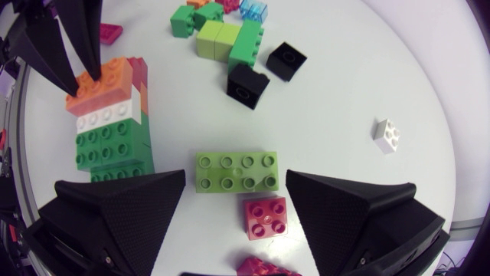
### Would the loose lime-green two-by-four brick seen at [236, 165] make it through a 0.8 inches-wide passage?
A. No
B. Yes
A.

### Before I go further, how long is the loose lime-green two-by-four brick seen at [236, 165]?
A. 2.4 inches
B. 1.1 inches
A.

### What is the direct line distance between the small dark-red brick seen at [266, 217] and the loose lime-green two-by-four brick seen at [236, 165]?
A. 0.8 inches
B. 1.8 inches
B.

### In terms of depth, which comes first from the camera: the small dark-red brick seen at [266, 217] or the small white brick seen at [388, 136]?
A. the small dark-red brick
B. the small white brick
A.

